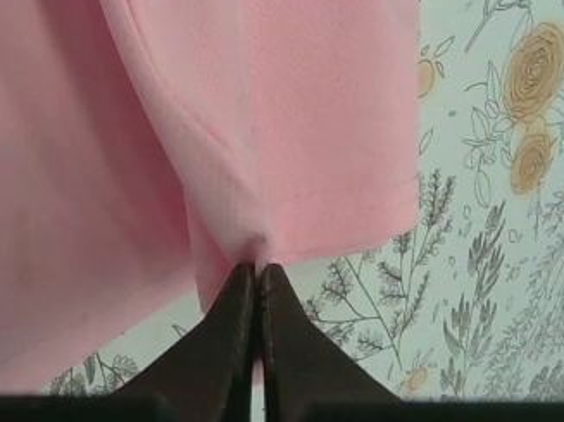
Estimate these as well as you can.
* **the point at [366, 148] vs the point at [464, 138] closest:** The point at [366, 148]
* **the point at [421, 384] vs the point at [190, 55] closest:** The point at [190, 55]
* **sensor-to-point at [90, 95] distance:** 15.1 cm
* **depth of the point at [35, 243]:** 15.6 cm
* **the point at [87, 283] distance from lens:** 16.9 cm
